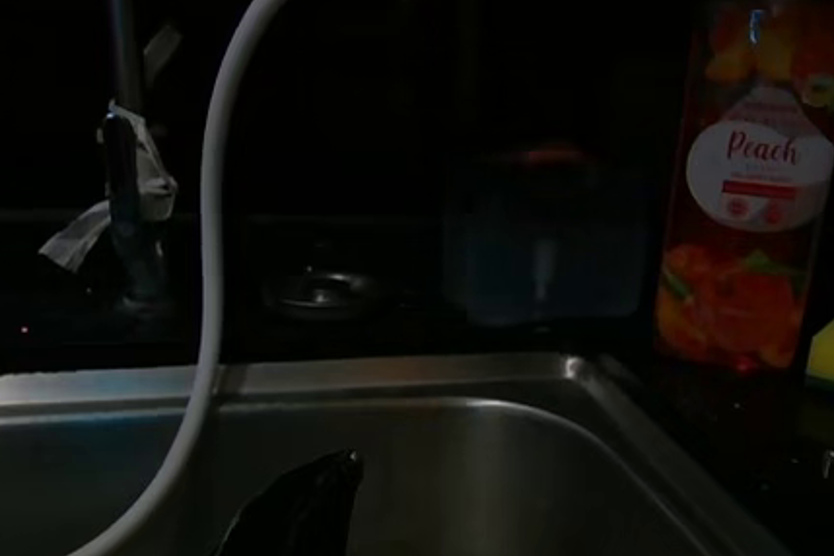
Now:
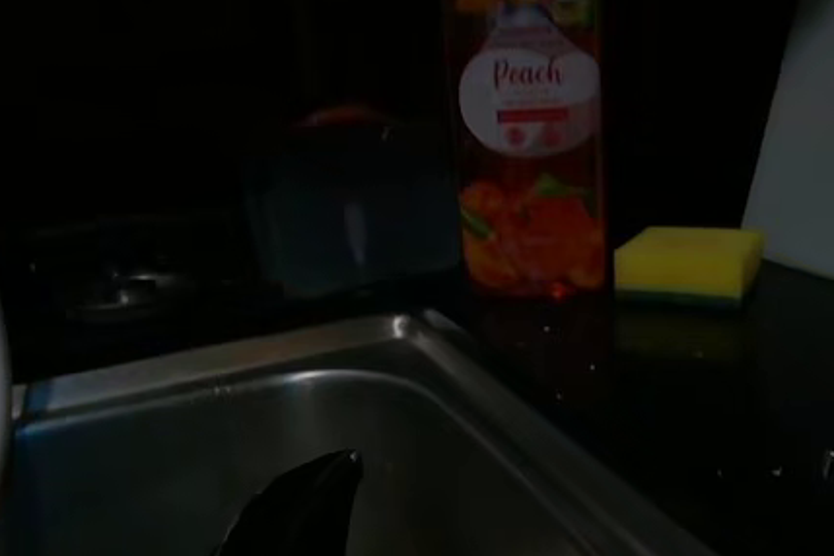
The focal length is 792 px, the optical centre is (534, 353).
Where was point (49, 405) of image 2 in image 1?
[242, 388]
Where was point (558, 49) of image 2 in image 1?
[799, 130]
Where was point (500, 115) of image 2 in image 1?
[726, 185]
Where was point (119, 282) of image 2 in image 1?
[315, 280]
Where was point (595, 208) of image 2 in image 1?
[799, 291]
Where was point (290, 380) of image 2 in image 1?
[463, 403]
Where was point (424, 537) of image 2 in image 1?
out of view
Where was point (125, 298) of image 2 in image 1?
[321, 297]
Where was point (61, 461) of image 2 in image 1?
[244, 444]
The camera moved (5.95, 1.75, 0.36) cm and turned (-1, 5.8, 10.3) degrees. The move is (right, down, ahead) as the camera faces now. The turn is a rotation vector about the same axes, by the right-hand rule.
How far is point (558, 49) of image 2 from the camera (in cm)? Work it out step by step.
Match in image 1: (799, 130)
Lens distortion: small
Corrected for the turn = (799, 130) rotated by (1, -5.8, -10.3) degrees = (670, 85)
Shift in x = 670 - 558 = 112 px
Pixels from centre = 670 - 534 = 136 px
Depth = (focal length * move right - pixels from centre * move ahead) / shift = (792 * 5.95 - 136 * 0.36) / 112 = (4712.4 - 48.96) / 112 = 4663.44 / 112 = 41.6 cm
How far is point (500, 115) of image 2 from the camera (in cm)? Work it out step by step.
Match in image 1: (726, 185)
Lens distortion: small
Corrected for the turn = (726, 185) rotated by (1, -5.8, -10.3) degrees = (610, 149)
Shift in x = 610 - 500 = 110 px
Pixels from centre = 610 - 534 = 76 px
Depth = (focal length * move right - pixels from centre * move ahead) / shift = (792 * 5.95 - 76 * 0.36) / 110 = (4712.4 - 27.36) / 110 = 4685.04 / 110 = 42.6 cm
